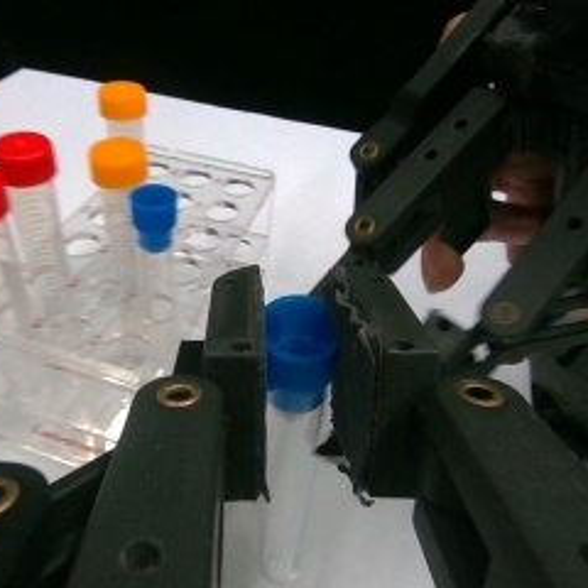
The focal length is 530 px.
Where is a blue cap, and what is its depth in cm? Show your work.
Position in the image: (153, 209)
Opposite edges: (154, 184), (154, 253)
Size in the image = 253 - 184 = 69 px
Actual size ≈ 2.4 cm
Depth = focal length · actual size / size in the image = 530 · 2.4 / 69 = 18.4 cm
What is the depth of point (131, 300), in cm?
21.2
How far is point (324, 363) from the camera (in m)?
0.093
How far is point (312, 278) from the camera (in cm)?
33.3
